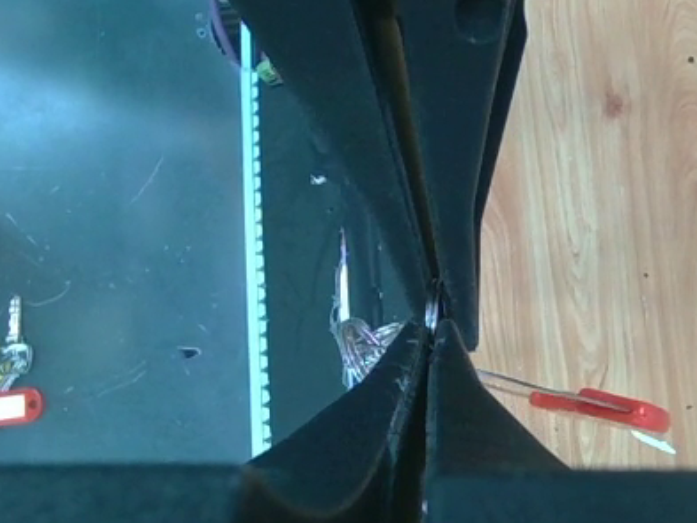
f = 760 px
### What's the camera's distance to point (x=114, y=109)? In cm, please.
56.7 cm

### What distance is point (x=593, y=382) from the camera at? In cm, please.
44.7 cm

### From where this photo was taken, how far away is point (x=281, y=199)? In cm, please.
51.8 cm

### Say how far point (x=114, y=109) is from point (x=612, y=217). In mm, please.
355 mm

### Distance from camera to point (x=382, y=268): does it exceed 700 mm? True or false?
false

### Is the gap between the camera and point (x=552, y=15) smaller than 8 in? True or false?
false

